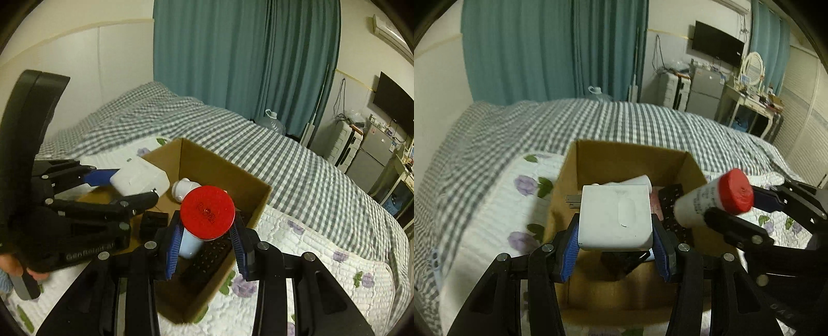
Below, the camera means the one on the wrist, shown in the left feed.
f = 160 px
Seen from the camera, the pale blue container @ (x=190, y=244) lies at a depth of 22.8 centimeters.
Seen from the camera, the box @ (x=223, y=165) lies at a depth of 26.1 centimeters.
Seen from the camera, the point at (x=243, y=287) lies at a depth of 20.7 centimeters.
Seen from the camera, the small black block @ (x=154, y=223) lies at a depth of 19.9 centimeters.
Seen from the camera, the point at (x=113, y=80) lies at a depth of 63.2 centimeters.
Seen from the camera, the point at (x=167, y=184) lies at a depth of 16.8 centimeters.
